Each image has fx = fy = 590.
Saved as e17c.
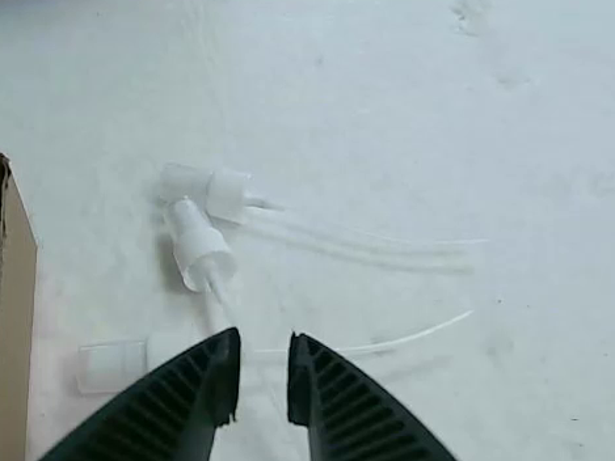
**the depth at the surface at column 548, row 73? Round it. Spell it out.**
thirty-nine centimetres

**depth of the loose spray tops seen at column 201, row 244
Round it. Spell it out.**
twenty-four centimetres

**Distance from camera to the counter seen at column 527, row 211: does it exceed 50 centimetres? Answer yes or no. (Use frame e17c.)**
no

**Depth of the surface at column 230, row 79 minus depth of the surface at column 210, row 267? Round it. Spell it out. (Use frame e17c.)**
eleven centimetres

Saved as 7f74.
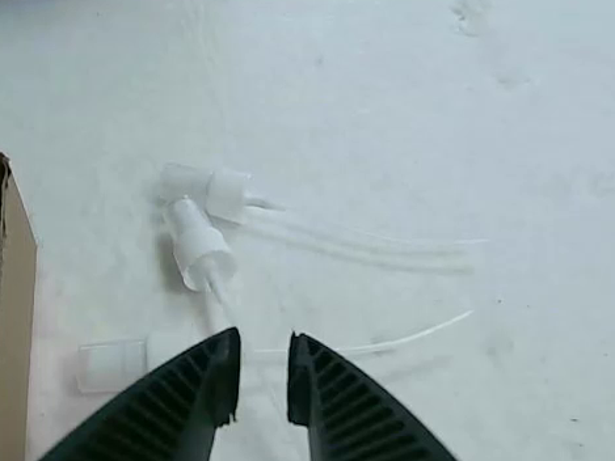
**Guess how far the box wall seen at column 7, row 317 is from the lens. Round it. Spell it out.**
eighteen centimetres

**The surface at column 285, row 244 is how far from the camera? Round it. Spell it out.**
twenty-seven centimetres

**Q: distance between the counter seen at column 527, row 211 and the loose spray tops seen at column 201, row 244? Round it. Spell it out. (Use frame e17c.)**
sixteen centimetres

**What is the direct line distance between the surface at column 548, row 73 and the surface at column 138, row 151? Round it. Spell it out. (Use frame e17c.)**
twenty-six centimetres

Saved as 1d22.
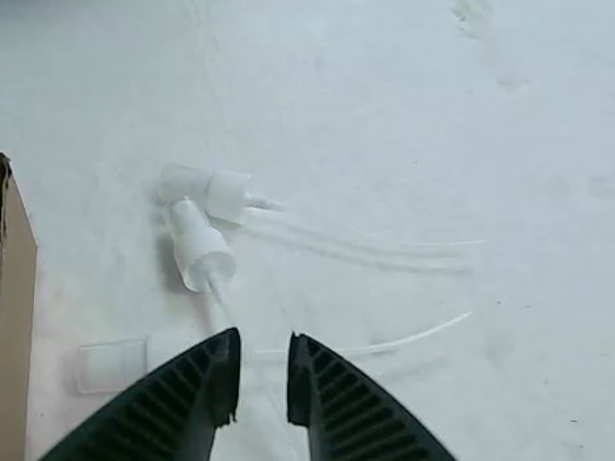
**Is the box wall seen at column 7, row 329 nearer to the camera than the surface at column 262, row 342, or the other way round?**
the box wall seen at column 7, row 329

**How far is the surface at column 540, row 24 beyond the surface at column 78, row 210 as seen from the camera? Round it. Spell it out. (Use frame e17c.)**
sixteen centimetres

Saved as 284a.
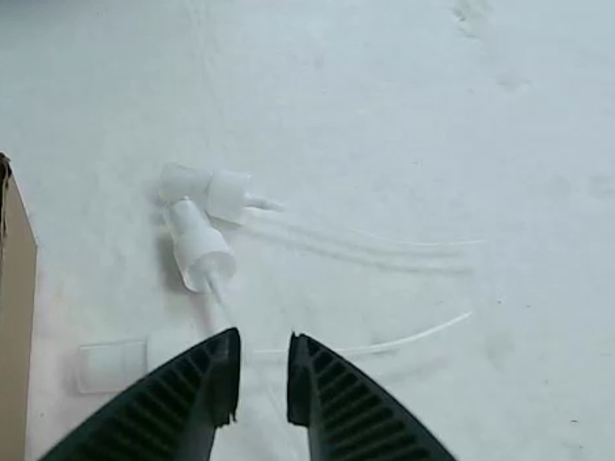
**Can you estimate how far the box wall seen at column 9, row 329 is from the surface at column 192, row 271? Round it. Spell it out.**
seven centimetres

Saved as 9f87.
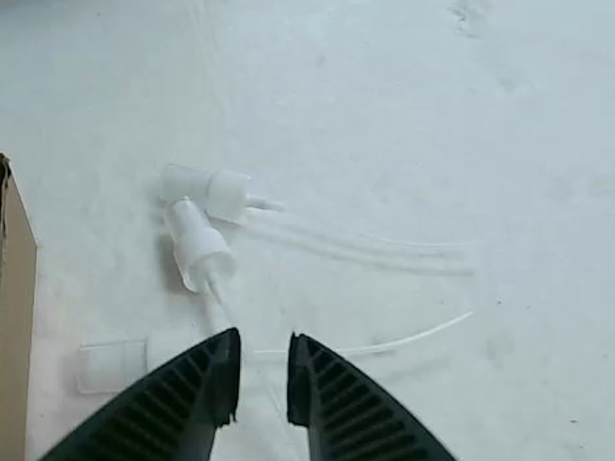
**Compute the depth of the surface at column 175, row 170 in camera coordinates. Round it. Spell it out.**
twenty-eight centimetres

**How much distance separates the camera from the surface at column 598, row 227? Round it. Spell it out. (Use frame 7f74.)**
thirty centimetres

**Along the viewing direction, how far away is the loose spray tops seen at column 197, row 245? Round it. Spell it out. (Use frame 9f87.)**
twenty-four centimetres

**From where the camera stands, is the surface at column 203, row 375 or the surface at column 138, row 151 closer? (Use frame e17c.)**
the surface at column 203, row 375

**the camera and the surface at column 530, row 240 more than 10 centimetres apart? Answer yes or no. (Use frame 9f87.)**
yes

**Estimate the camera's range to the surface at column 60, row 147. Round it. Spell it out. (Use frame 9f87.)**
twenty-nine centimetres

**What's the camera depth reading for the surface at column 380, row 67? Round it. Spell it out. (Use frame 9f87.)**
thirty-seven centimetres

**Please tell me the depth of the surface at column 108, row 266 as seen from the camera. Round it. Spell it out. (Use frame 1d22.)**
twenty-five centimetres

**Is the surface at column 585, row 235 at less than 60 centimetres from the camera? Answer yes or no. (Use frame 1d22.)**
yes

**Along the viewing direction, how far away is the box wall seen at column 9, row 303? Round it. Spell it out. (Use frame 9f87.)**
nineteen centimetres

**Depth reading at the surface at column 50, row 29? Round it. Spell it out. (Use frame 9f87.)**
thirty-six centimetres

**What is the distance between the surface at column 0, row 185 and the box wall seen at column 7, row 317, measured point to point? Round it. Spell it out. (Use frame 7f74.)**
five centimetres

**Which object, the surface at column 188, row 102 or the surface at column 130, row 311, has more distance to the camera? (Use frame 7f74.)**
the surface at column 188, row 102

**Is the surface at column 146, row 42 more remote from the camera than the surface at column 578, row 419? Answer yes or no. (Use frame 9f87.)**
yes

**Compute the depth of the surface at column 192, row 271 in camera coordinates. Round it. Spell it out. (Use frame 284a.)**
twenty-four centimetres

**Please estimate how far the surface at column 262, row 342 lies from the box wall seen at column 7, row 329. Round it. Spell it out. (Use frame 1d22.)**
nine centimetres

